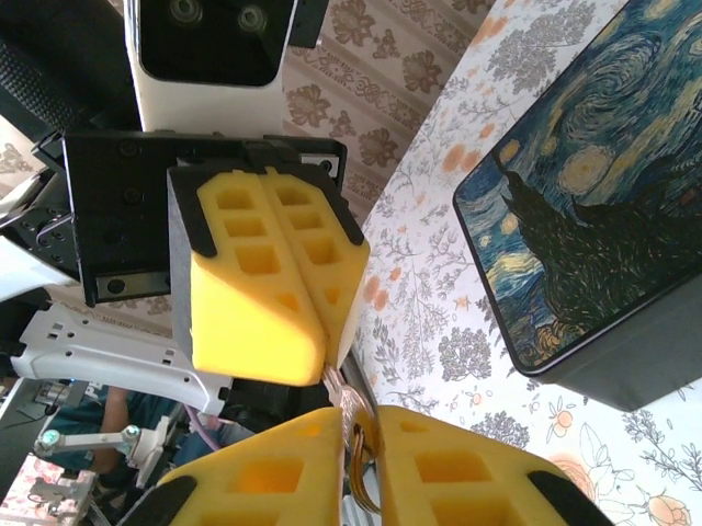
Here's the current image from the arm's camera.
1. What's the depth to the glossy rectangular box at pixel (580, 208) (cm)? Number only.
22.9
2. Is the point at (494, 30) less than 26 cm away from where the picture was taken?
No
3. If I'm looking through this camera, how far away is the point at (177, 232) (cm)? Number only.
11.6
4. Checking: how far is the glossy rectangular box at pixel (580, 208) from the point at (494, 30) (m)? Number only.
0.461
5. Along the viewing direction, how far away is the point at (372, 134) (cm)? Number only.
72.8
